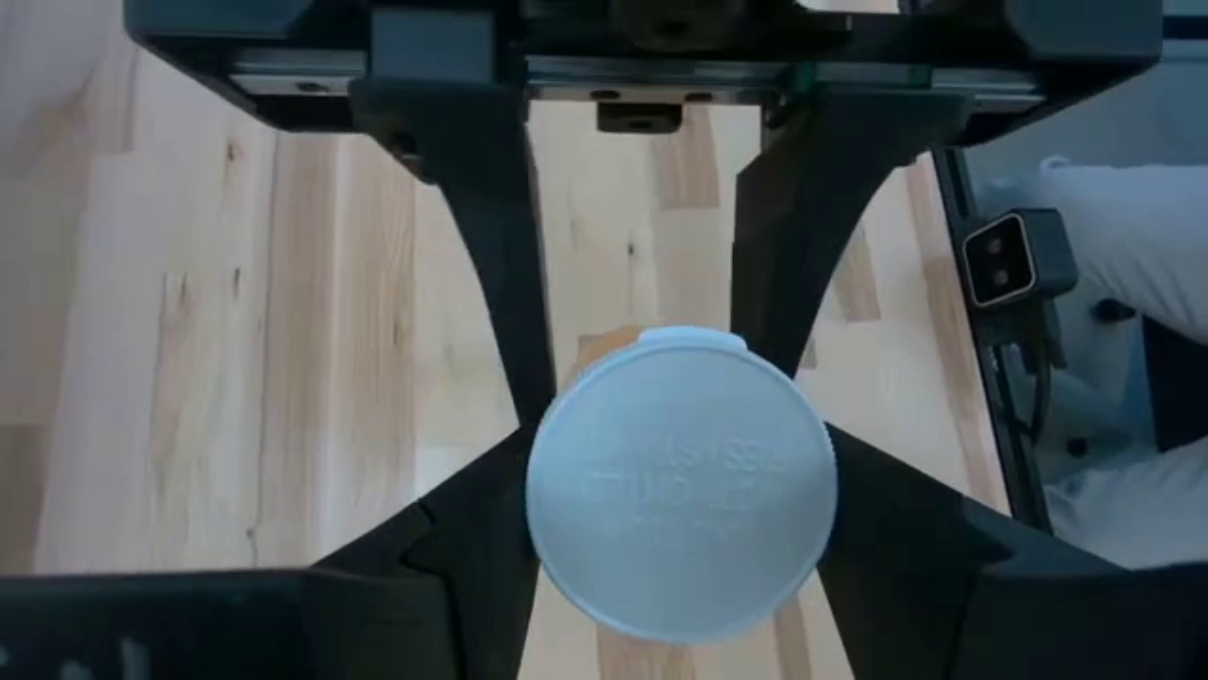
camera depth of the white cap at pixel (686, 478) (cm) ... 8.7
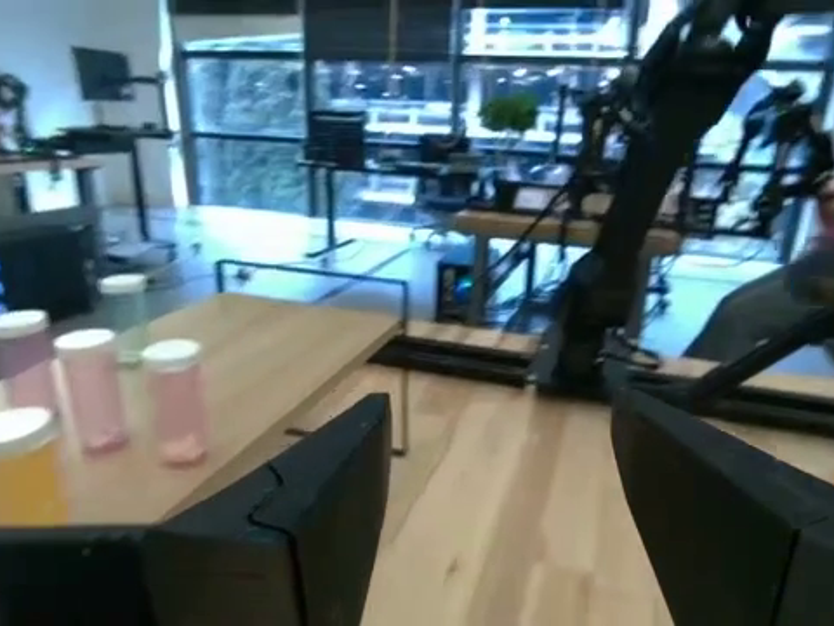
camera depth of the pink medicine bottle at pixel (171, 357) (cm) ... 26.9
